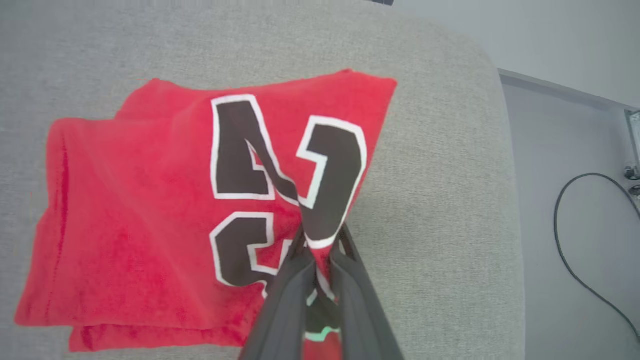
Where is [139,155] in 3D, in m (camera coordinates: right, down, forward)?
(-0.113, -0.015, 0.154)

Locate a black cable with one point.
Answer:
(567,264)

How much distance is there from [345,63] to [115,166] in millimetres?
213

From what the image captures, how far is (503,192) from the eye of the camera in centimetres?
24.8

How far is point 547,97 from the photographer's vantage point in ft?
2.27

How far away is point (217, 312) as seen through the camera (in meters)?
0.15

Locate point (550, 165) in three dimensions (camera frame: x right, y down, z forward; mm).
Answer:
(616, -35, 642)

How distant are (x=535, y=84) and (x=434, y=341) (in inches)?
33.57

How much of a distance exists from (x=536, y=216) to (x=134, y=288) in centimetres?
78.1

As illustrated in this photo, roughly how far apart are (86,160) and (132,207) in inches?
1.76

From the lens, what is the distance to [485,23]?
0.56 meters

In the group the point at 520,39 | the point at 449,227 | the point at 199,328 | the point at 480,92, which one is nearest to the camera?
the point at 199,328

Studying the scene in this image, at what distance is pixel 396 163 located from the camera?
22.8 centimetres

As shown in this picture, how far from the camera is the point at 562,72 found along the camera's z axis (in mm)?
665

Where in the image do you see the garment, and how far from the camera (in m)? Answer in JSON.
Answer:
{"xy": [140, 210], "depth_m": 0.152}

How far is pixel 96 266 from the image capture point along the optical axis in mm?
151

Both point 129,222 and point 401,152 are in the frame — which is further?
point 401,152

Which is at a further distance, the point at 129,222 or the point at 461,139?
the point at 461,139

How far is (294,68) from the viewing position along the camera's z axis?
0.777 feet
